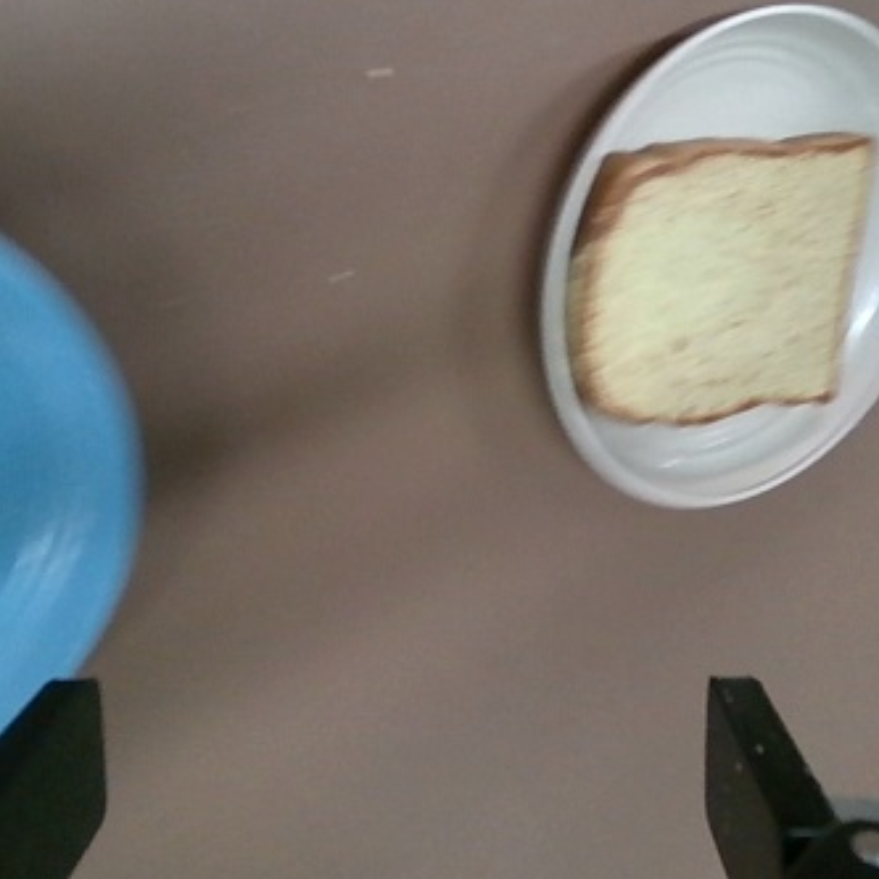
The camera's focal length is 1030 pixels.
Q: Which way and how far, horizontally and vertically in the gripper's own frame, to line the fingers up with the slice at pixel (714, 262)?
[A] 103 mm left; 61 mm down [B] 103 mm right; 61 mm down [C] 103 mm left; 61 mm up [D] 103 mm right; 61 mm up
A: D
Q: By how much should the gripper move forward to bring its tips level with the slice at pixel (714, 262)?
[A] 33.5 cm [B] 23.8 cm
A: B
